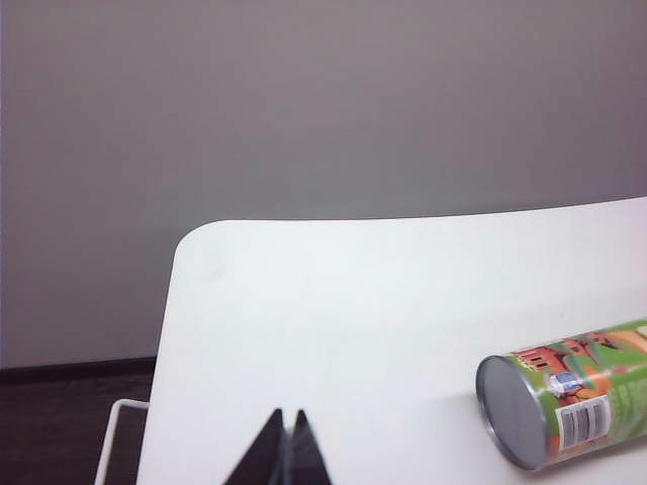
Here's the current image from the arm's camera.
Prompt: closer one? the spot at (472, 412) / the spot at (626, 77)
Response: spot at (472, 412)

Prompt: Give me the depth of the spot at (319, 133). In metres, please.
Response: 0.793

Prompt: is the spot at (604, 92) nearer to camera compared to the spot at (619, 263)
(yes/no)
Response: No.

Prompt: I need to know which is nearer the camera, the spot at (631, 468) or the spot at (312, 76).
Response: spot at (631, 468)

